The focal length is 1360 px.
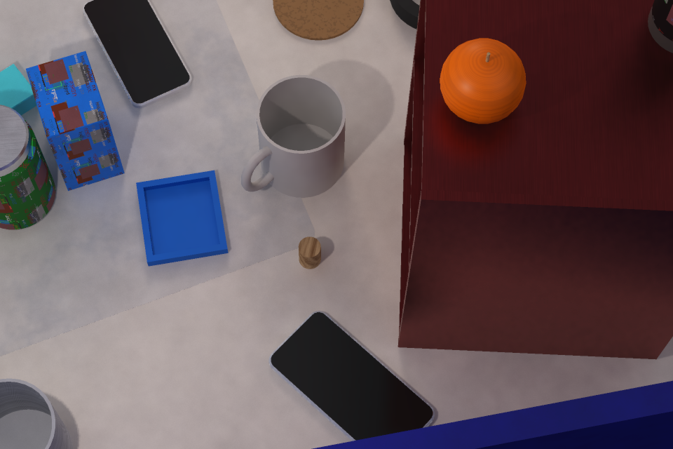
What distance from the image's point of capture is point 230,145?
1.43m

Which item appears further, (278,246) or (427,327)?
(278,246)

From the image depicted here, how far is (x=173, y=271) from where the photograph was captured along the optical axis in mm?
1373

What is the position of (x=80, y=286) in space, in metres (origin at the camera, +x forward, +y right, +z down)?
(1.366, -0.258, 0.062)

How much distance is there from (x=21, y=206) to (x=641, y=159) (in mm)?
623

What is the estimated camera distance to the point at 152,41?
1.47 meters

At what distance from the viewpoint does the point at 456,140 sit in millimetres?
1048

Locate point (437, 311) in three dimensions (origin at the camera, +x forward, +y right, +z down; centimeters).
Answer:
(124.5, 9.3, 7.9)

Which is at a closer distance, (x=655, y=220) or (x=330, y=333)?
(x=655, y=220)

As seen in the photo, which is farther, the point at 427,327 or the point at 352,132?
the point at 352,132

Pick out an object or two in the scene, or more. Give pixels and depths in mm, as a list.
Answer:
- phone (347, 382): 1320 mm
- mug (298, 128): 1437 mm

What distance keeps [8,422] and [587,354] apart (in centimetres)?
56.6

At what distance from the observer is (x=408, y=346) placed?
1341mm

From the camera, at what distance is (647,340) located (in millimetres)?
1292

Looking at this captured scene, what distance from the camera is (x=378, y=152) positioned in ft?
4.69

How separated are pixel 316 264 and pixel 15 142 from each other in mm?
318

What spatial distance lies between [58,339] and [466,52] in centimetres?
55.2

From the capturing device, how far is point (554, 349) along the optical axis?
132.8 cm
